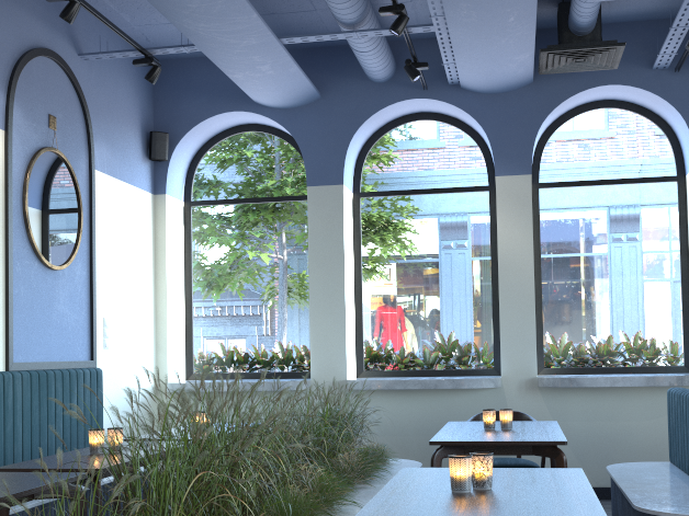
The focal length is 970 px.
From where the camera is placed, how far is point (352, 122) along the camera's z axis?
848 centimetres

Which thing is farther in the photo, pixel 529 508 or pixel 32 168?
pixel 32 168

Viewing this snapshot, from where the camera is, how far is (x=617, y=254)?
8.47m

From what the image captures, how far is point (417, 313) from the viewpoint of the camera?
872cm

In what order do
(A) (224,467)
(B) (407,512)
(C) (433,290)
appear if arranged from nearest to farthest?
(B) (407,512) < (A) (224,467) < (C) (433,290)

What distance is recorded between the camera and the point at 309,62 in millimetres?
8594

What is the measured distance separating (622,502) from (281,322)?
4.12 m

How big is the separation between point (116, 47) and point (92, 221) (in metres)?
1.61

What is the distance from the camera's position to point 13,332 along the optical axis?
617cm

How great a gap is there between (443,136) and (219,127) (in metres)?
2.06

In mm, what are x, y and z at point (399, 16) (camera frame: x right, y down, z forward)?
(354, -1546, 6348)

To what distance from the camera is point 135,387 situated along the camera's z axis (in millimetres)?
8099

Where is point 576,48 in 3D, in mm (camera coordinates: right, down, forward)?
(1709, -1541, 7306)

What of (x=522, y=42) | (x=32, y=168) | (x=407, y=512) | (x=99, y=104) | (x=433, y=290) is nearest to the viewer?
(x=407, y=512)

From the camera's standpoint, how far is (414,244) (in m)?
8.79

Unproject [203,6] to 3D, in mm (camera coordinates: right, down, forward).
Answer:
(-871, -1554, 6076)

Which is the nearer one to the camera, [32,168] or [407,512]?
[407,512]

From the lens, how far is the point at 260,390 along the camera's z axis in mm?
8089

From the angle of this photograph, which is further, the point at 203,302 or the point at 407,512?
the point at 203,302

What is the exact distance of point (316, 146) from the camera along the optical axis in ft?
28.0

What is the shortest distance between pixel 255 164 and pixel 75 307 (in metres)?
2.66

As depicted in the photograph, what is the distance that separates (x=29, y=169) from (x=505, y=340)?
3999 millimetres

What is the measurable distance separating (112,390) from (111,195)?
1.56 meters
